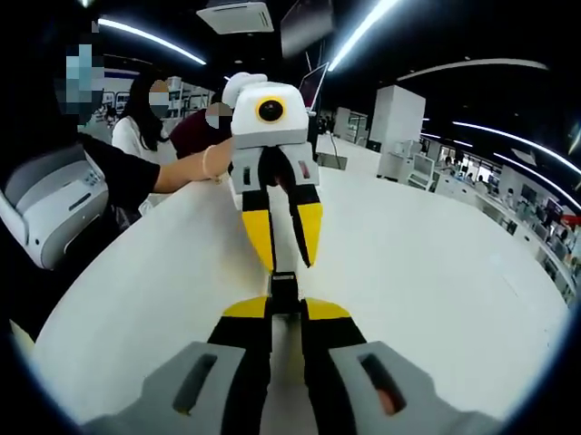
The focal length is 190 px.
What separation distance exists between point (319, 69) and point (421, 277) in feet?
2.91

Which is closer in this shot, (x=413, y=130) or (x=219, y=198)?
(x=219, y=198)

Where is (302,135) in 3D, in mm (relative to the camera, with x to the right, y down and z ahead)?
(12, -76, 167)

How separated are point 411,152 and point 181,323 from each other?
13.905ft

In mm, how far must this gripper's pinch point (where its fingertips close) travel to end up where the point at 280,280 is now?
24

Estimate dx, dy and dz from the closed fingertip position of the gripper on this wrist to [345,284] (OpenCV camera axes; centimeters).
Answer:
(3.9, 0.5, 3.2)

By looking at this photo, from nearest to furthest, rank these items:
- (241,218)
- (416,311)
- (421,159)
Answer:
(416,311)
(241,218)
(421,159)

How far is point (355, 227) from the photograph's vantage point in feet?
0.85

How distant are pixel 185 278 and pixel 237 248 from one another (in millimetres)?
62

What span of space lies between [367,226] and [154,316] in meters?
0.28

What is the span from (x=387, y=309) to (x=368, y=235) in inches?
4.99

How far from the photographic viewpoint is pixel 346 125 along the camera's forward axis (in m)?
4.87

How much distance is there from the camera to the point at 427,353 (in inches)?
3.48

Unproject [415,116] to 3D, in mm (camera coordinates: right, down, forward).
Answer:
(3204, -2568, 3599)

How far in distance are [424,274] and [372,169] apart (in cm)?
202.8

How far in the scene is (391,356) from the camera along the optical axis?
46 mm

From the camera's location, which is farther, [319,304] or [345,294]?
[345,294]

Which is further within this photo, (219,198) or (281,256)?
(219,198)

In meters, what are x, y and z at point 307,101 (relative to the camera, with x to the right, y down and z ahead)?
(0.079, -0.507, 0.731)

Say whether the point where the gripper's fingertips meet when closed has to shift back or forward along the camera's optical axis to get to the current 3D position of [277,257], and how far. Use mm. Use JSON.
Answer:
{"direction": "forward", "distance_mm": 55}

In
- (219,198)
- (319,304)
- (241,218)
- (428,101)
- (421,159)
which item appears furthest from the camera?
(428,101)

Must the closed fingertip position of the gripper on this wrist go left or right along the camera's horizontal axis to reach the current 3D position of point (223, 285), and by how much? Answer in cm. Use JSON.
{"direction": "left", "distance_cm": 6.4}

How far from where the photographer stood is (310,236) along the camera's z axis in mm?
158

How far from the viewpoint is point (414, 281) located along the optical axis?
165 mm

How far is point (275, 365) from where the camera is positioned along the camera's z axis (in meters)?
0.09

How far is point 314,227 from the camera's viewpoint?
16.0cm

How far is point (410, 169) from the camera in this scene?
9.986 ft
